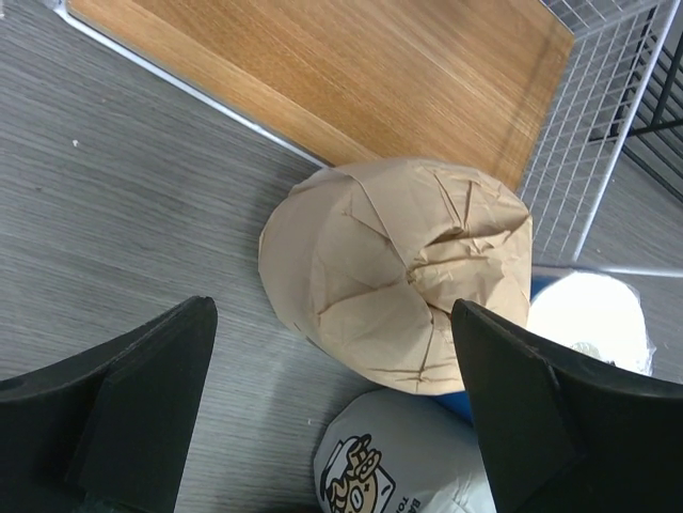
Question: I'd like the distance from the camera to pixel [567, 175]. No need to be exact. Answer in a sentence.
Answer: Pixel [567, 175] lies at roughly 34 cm from the camera.

Question: Guess how far pixel [621, 61] is from the lens. No need to be exact. Answer in a sentence.
Answer: The camera sees pixel [621, 61] at a depth of 34 cm.

Question: Pixel [142, 342] vs pixel [521, 142], which is nearer the lens? Answer in a sentence.
Answer: Of the two, pixel [142, 342] and pixel [521, 142], the one nearest the camera is pixel [142, 342].

Question: Report the point-to-point distance between pixel [447, 103] and pixel [142, 342]. No need to be exact. Answer in a sentence.
Answer: The distance from pixel [447, 103] to pixel [142, 342] is 25 cm.

Question: So how far away from us is pixel [447, 103] in this picture? No need to be exact. Answer in a sentence.
Answer: Looking through the camera, pixel [447, 103] is about 28 cm away.

